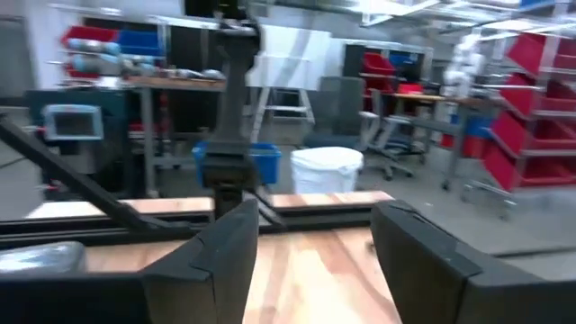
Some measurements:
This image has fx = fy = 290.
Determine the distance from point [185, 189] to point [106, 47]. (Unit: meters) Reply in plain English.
~1.23 metres
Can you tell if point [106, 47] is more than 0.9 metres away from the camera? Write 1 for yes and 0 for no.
1
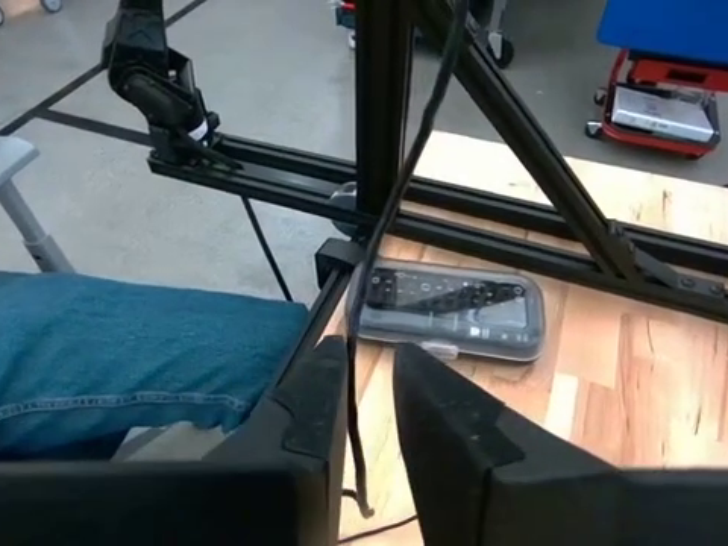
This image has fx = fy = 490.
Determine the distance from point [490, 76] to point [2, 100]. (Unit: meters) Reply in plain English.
~2.49 metres
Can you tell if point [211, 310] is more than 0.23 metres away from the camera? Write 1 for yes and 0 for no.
1
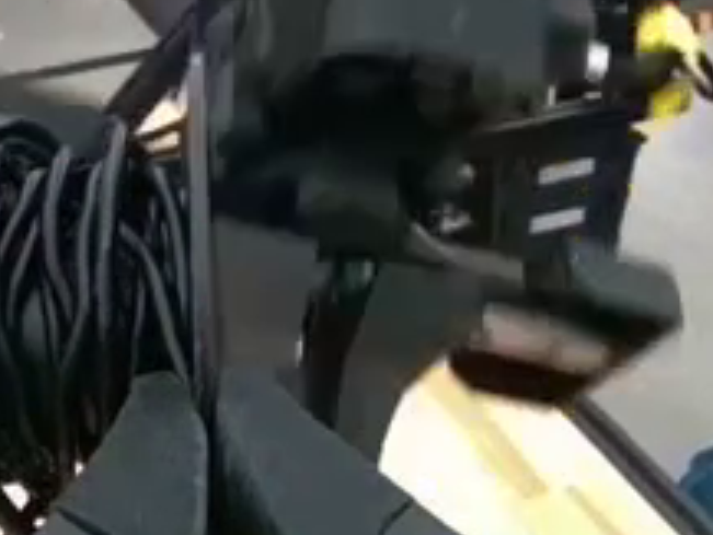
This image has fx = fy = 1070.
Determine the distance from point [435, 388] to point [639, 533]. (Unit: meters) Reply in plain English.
~0.13 metres
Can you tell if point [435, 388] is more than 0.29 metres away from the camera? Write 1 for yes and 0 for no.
1
